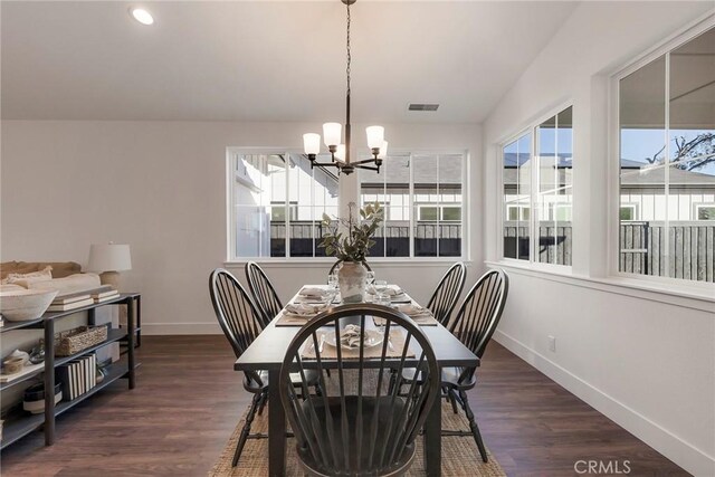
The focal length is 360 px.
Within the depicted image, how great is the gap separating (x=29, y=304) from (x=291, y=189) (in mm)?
2833

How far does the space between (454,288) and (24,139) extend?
502cm

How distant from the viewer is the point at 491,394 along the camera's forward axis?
2615 mm

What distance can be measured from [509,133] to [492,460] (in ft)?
10.0

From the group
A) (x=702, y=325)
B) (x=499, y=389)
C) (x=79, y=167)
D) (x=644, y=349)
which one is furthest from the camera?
(x=79, y=167)

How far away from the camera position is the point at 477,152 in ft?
14.2

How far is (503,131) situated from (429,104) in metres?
0.84

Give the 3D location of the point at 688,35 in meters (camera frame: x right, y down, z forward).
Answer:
(1.78, -1.09, 1.92)

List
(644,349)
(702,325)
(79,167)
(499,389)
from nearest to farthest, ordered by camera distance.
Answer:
(702,325) < (644,349) < (499,389) < (79,167)

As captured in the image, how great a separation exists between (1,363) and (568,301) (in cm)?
363

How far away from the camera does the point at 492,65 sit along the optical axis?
3.35m

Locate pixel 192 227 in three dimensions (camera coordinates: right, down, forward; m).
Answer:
(-1.94, -0.13, 4.20)

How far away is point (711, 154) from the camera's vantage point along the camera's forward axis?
1.83m

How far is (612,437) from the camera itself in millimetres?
2062

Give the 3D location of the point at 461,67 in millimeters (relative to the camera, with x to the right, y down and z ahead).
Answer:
(992, -1624, 3379)

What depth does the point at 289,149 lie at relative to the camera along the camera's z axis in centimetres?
430

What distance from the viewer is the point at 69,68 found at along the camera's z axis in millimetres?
3363

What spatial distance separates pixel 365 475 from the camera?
1176mm

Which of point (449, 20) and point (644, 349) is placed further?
point (449, 20)

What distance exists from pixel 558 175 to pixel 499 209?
3.58ft

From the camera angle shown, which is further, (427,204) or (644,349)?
(427,204)

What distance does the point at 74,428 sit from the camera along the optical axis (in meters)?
2.20

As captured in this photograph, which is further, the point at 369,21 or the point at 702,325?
the point at 369,21
